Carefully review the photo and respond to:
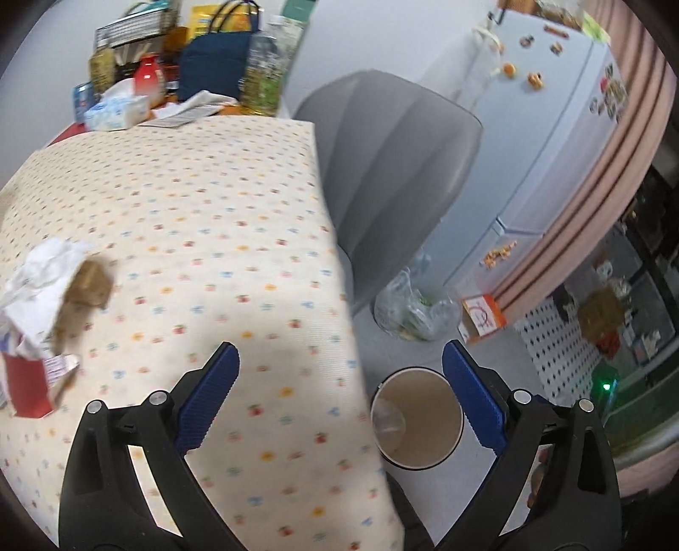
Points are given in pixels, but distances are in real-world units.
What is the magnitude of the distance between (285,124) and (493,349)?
1381 millimetres

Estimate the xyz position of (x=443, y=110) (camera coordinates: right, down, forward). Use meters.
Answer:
(0.226, -0.350, 0.454)

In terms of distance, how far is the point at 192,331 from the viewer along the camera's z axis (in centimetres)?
16.6

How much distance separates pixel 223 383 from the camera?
0.09m

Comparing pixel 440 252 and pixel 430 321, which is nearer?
pixel 430 321

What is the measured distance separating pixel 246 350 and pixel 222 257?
3.58 inches

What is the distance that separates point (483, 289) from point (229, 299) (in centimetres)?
130.1

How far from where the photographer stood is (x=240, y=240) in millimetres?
233

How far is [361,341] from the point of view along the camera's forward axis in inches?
40.69

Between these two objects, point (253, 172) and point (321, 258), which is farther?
point (253, 172)

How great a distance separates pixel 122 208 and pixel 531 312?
6.818 feet

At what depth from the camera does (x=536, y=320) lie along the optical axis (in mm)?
1443

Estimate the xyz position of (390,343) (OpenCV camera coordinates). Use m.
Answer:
(0.215, 0.303, 1.062)

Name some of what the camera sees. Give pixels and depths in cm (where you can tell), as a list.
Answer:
- dotted cloth [191,237]: 21.9 cm
- brown scrap [87,286]
- red carton [28,382]
- blue bag [217,62]

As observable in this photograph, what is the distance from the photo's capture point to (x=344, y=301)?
0.23 m

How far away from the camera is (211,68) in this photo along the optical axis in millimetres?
392

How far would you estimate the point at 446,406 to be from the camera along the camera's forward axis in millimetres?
540

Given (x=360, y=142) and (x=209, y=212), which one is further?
(x=360, y=142)
